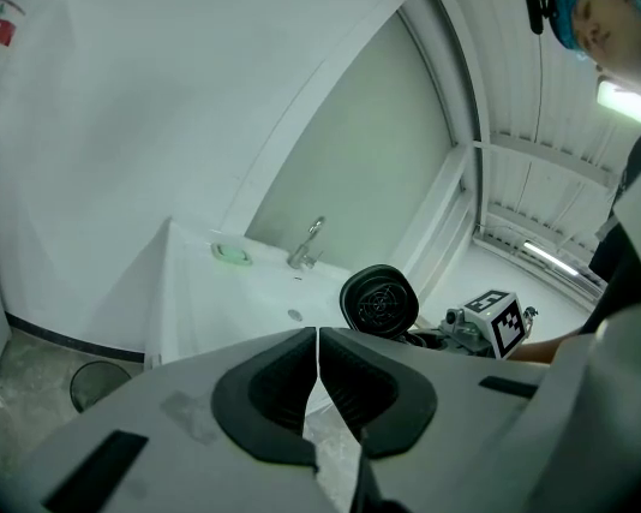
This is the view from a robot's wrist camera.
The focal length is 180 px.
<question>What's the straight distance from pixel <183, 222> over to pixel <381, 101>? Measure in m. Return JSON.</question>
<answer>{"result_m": 1.195}</answer>
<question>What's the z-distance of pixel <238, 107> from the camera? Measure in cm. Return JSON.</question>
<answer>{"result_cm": 40.8}</answer>
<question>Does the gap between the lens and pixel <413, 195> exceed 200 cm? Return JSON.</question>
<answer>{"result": false}</answer>
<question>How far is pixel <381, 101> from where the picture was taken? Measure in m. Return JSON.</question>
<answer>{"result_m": 0.828}</answer>
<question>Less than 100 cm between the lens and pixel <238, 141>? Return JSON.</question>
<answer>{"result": true}</answer>
